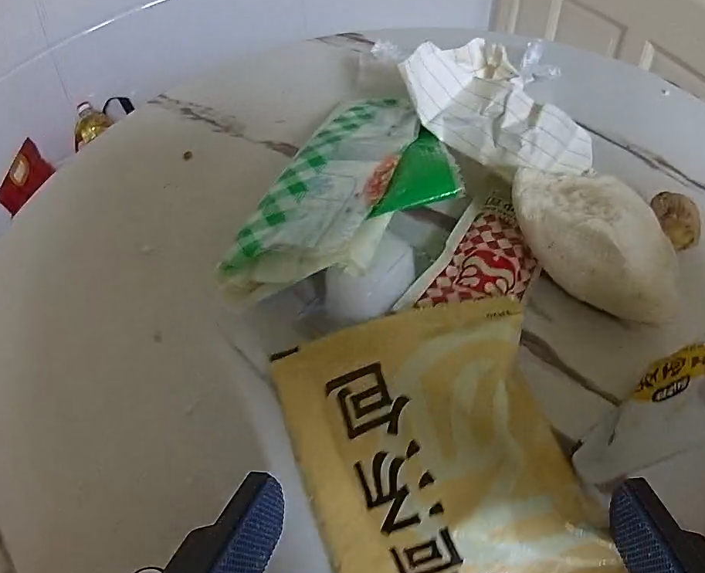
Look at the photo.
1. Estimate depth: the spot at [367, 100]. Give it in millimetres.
About 249 millimetres.
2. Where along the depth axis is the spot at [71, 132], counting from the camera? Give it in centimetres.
About 111 centimetres.
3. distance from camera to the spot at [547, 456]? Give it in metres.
About 0.13 metres.
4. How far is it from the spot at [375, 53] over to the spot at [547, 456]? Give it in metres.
About 0.22 metres.
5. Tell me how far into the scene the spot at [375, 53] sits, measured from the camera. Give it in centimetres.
About 25 centimetres.
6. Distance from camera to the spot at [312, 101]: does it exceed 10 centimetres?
Yes.
